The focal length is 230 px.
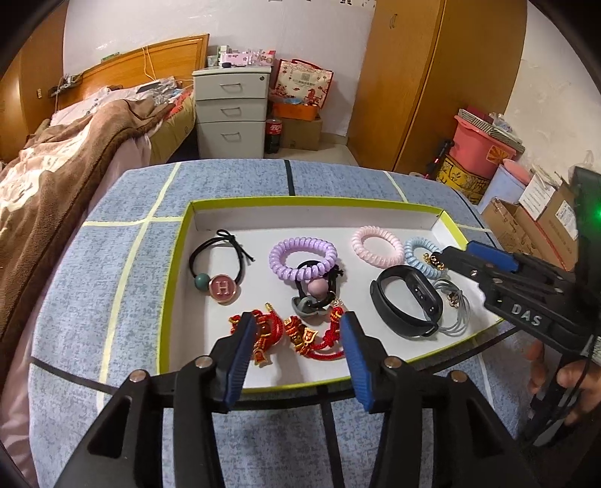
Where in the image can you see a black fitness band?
(407, 300)

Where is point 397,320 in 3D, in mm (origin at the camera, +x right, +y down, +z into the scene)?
(72, 44, 151)

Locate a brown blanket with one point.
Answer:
(56,169)

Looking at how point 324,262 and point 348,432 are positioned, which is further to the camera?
point 324,262

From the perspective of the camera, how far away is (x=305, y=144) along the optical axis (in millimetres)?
1419

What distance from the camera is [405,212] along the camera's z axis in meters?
0.23

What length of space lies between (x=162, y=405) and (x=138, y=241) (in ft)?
0.57

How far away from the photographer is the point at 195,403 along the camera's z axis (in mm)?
54

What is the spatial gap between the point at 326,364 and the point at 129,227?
0.741 feet

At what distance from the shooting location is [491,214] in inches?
20.27

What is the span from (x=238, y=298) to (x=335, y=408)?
10.2cm

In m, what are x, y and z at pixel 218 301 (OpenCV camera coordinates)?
(-0.056, 0.030, 0.156)

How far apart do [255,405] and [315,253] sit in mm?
131

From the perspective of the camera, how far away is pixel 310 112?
4.074ft

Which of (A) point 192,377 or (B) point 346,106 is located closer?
(A) point 192,377

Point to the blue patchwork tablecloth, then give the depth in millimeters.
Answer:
[112,285], 149 millimeters

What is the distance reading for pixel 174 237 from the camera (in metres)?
0.19

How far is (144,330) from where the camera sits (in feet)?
0.44

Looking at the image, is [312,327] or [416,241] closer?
[312,327]

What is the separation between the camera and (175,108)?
82.8 cm
